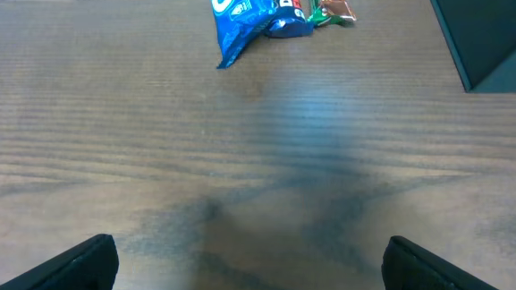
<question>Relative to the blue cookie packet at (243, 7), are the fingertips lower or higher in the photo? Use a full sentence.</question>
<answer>In the photo, the fingertips appear lower than the blue cookie packet at (243, 7).</answer>
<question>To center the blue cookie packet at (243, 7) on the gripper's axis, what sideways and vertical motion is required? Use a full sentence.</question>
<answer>Aligning the claw with the blue cookie packet at (243, 7) in the gripper frame takes 0.002m left and 0.071m up.</answer>
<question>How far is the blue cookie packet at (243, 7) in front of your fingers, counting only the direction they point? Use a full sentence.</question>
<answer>Ignoring sideways offset, the blue cookie packet at (243, 7) is ahead of the fingertips along the gripper's axis by 0.148m.</answer>
